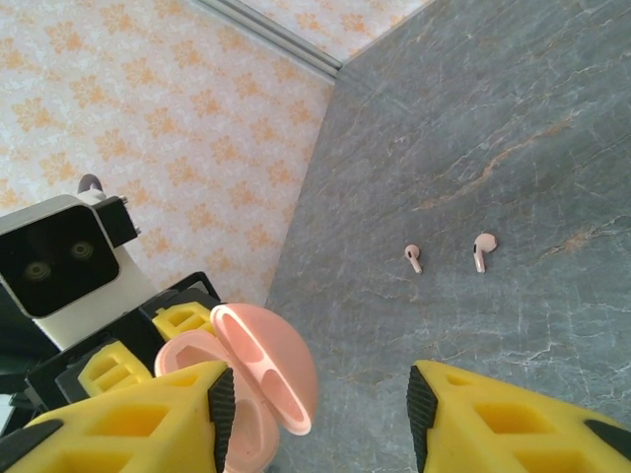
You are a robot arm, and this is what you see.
Horizontally in the image, which side of the gripper is the lid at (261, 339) on?
Answer: left
Is the pale pink charging case at (268, 357) located more than 0.01m to one side of the gripper's pointing line?
Answer: yes
